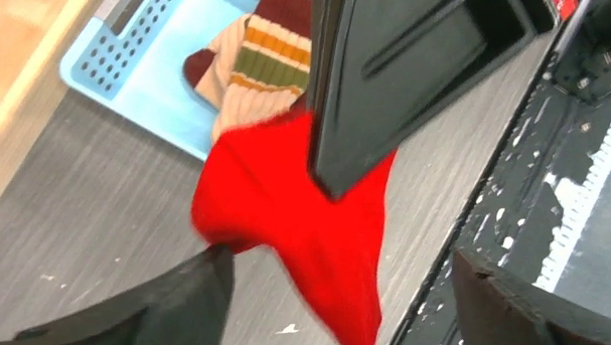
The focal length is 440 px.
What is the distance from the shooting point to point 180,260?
1.506 ft

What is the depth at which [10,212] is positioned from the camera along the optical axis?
462 mm

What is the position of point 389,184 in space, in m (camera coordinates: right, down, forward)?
(0.095, 0.014, 0.483)

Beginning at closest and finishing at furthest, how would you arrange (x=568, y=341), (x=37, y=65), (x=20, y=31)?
(x=568, y=341)
(x=37, y=65)
(x=20, y=31)

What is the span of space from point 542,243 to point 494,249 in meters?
0.058

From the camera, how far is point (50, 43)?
1.453 ft

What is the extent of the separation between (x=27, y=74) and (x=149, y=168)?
0.442 ft

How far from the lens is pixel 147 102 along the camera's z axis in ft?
1.598

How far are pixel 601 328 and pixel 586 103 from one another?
1.781 ft

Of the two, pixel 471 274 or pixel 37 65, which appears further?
pixel 37 65

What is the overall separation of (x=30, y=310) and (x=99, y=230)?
0.098 m

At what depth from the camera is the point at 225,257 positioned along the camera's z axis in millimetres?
138

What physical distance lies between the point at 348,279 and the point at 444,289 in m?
0.384

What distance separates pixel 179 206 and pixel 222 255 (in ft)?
1.152

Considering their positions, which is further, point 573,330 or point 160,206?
point 160,206

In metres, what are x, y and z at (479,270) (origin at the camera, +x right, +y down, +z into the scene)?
(0.047, 0.026, 0.112)

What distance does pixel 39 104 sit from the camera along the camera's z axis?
45.8 cm

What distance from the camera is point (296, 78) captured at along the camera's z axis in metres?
0.469

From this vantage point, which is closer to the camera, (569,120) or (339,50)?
(339,50)

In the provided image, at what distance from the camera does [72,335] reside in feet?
0.245

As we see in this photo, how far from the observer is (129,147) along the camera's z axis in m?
0.481

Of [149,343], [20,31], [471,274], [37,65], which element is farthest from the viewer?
[20,31]

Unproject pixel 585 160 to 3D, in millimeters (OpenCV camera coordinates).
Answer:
(340, -16, 496)
